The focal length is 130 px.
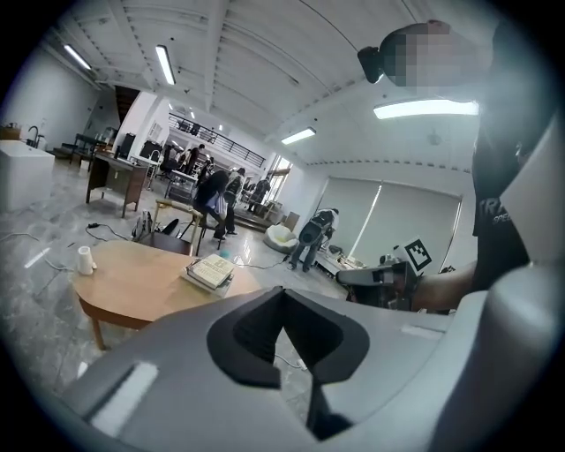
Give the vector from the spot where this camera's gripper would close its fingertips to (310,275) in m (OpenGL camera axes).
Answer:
(0.564, -1.003, -2.448)

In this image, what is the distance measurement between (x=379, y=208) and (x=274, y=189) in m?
3.998

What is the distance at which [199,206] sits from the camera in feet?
4.734

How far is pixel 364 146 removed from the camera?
2360 mm

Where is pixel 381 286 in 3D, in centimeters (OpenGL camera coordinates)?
(18.4, -11.6, -19.9)

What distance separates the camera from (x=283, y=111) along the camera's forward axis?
7.781 feet

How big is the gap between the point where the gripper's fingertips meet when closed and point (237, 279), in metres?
0.816

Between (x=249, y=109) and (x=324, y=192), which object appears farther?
(x=324, y=192)

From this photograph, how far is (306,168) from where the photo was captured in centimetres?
482.1

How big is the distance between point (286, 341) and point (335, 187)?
3.924m

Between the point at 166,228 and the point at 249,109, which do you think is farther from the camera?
the point at 249,109

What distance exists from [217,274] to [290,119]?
10.641 ft

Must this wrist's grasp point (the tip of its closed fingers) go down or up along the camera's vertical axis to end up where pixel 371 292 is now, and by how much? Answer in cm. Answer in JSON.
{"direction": "down", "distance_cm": 7.8}

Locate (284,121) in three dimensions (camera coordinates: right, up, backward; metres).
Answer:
(0.066, 2.439, -2.722)

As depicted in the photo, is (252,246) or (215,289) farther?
(252,246)

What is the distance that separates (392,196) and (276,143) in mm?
3619

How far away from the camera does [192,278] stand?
1.892 ft

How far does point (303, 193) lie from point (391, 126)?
11.153 feet

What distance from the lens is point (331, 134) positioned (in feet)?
8.249

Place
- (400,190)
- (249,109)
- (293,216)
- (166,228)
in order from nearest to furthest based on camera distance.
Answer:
1. (166,228)
2. (400,190)
3. (249,109)
4. (293,216)

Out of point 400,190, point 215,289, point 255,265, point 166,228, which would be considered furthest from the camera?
point 400,190

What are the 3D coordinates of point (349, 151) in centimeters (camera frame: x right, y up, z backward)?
(163.0, 175.7, -281.0)

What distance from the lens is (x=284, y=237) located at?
11.655 ft

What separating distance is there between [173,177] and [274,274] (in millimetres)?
3604

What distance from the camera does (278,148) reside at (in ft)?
13.280

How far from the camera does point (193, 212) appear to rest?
0.979 m

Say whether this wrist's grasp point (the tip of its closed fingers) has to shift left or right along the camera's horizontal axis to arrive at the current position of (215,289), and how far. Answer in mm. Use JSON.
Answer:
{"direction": "left", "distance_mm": 338}
